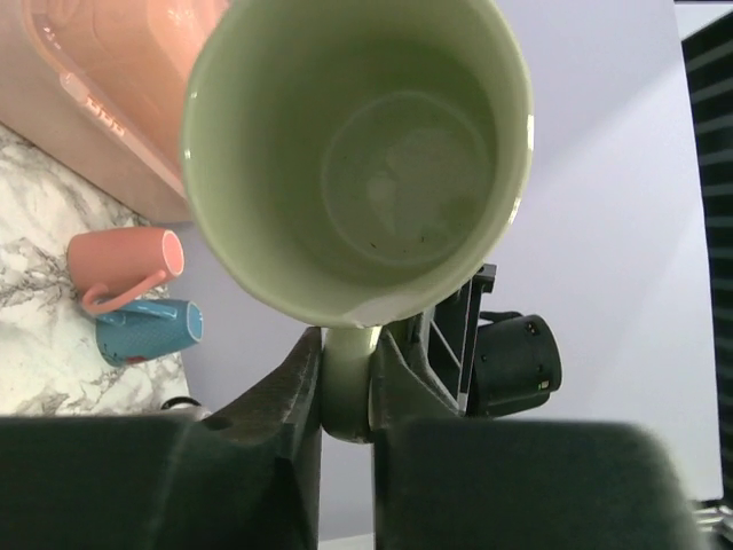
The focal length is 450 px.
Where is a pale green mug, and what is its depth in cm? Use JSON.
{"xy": [357, 131], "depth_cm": 15.7}
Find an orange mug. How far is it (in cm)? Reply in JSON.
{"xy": [116, 264], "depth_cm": 50.4}
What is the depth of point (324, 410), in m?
0.12
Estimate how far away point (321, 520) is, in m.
0.80
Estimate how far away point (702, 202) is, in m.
0.79
